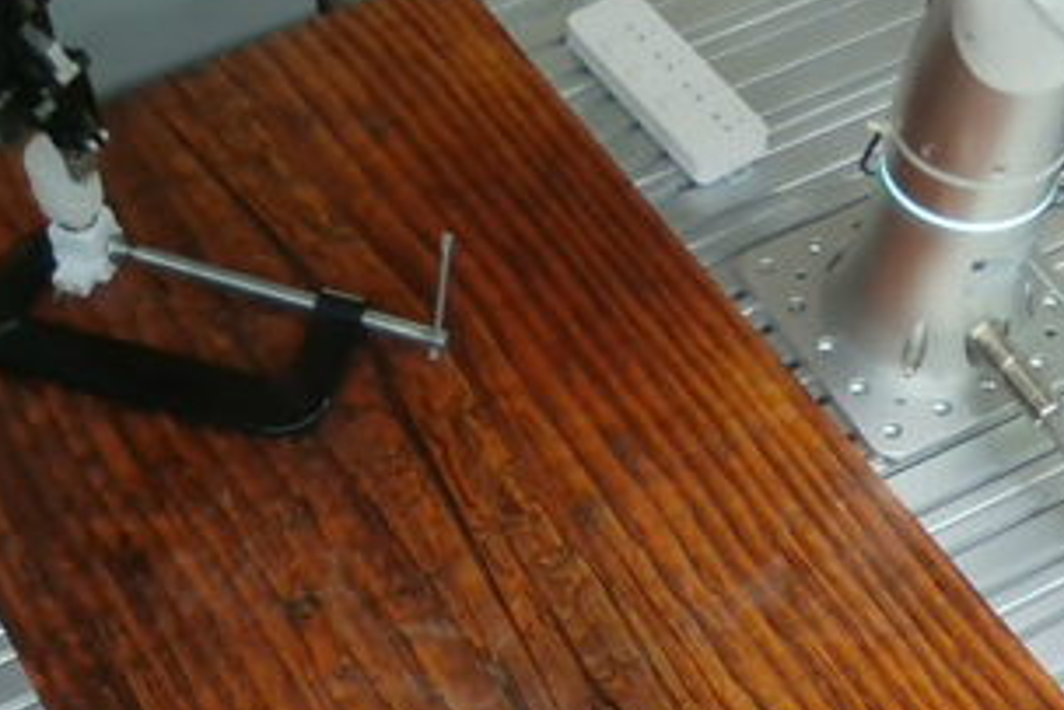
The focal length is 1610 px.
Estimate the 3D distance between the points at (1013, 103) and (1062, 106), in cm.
3.6
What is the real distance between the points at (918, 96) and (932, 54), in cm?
3.6
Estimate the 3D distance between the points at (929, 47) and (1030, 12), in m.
0.092
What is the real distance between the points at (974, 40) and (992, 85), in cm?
3.6
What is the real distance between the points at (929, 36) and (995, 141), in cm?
7.9
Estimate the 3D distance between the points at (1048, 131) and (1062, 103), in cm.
2.3
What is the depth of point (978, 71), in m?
0.992
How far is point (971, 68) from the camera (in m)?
0.993
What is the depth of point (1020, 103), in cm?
100.6
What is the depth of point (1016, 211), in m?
1.099
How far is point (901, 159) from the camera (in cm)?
109.8
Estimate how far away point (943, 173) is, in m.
1.072
